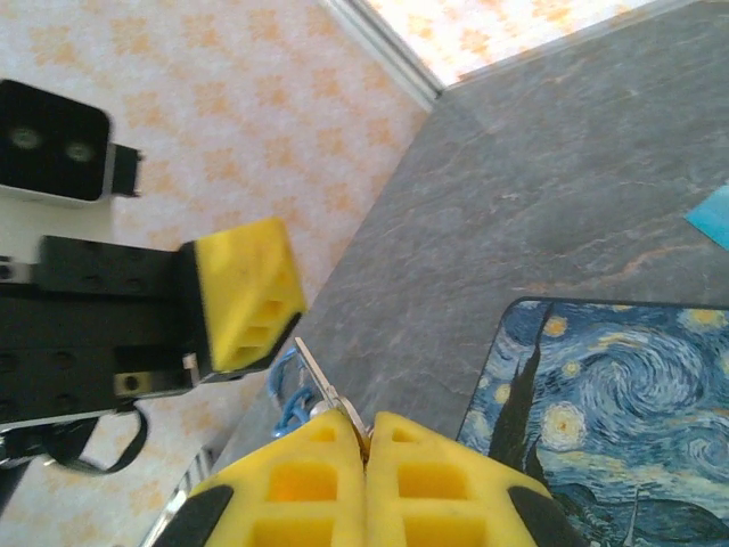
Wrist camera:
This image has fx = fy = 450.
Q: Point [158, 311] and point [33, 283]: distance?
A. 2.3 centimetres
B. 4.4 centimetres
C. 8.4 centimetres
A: B
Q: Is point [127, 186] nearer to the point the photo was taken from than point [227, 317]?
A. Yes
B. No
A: B
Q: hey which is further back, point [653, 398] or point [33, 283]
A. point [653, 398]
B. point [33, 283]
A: A
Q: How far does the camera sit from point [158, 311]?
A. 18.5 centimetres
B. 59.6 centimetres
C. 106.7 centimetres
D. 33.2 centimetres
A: A
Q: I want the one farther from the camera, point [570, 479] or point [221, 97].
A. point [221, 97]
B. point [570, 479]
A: A
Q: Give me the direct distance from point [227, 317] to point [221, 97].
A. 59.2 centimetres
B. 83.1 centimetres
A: A
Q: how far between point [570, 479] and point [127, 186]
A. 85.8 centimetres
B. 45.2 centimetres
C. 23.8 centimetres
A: C
